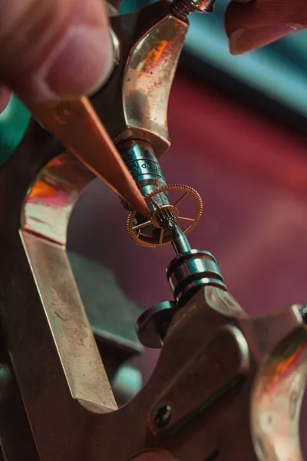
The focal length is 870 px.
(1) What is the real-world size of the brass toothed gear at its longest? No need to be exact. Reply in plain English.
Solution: Tip to tip, the brass toothed gear measures about 12 mm.
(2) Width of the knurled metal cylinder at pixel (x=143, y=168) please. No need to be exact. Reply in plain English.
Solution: The true width of the knurled metal cylinder at pixel (x=143, y=168) is 4 mm.
